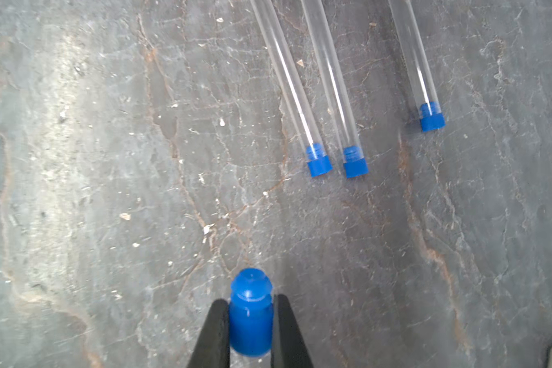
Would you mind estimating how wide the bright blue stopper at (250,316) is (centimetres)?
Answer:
1.4 centimetres.
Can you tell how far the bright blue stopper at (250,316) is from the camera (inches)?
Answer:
3.5 inches.
